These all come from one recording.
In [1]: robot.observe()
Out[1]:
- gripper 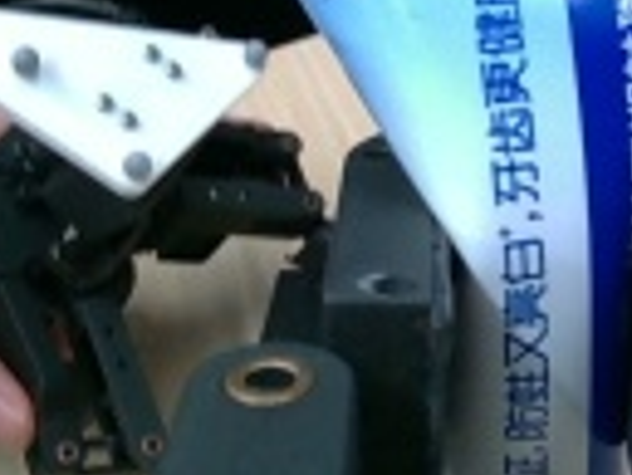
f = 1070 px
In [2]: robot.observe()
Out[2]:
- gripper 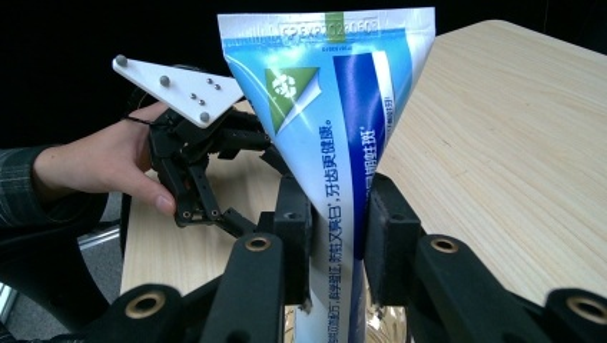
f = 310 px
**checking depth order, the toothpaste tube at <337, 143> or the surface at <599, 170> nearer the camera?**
The toothpaste tube at <337, 143>

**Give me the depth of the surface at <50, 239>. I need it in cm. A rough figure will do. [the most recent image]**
31 centimeters

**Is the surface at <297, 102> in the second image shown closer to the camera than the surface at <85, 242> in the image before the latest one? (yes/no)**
Yes

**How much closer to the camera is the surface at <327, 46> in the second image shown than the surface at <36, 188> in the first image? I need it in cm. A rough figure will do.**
21 centimeters

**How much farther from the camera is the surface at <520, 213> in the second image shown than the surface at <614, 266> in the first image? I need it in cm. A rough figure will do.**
17 centimeters

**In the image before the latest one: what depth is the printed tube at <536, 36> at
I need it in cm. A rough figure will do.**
8 centimeters

